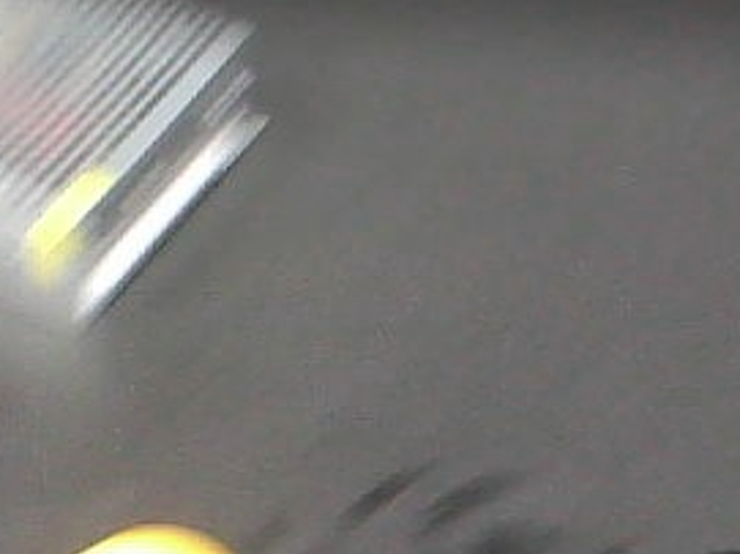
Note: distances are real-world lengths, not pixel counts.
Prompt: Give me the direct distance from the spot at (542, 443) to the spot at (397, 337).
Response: The real-world distance between the spot at (542, 443) and the spot at (397, 337) is approximately 2.2in.

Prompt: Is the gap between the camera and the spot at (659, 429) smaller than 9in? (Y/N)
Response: N

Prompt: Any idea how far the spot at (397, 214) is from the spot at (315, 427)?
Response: Measured point to point, the spot at (397, 214) and the spot at (315, 427) are 3.7in apart.

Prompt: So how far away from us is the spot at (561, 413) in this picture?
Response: The spot at (561, 413) appears at a camera distance of 16.0in.

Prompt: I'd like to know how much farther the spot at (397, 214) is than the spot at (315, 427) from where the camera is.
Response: Along the optical axis, the spot at (397, 214) is offset behind the spot at (315, 427) by 2.4in.

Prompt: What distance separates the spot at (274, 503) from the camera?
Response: The image puts the spot at (274, 503) at a depth of 14.8in.

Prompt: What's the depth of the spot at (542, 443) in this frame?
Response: The spot at (542, 443) lies at roughly 15.7in from the camera.

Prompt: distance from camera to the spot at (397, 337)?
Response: Seen from the camera, the spot at (397, 337) lies at a depth of 16.6in.

